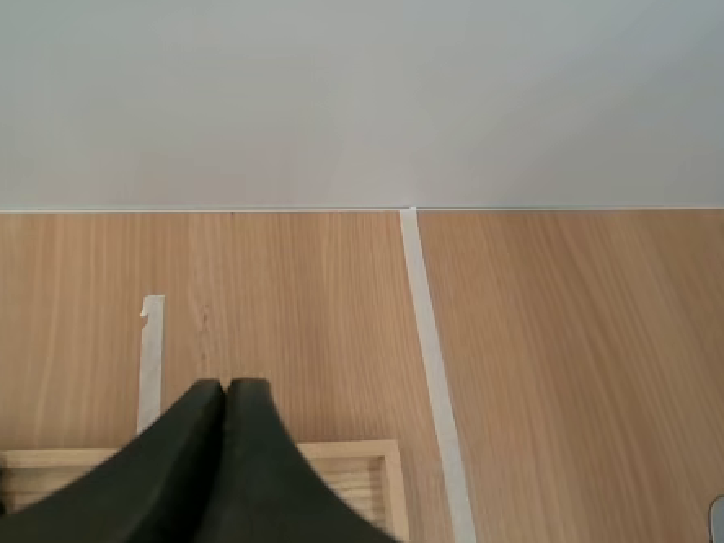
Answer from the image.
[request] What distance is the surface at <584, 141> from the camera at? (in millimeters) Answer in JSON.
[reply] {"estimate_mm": 386}
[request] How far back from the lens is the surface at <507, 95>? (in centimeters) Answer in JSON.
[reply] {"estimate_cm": 33.9}
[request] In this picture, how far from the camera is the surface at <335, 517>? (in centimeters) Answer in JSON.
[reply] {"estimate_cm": 6.9}
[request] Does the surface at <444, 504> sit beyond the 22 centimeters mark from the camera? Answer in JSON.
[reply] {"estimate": true}
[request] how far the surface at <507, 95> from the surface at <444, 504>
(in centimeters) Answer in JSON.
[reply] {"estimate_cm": 22.2}
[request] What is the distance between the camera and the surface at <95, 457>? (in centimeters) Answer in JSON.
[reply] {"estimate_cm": 30.4}
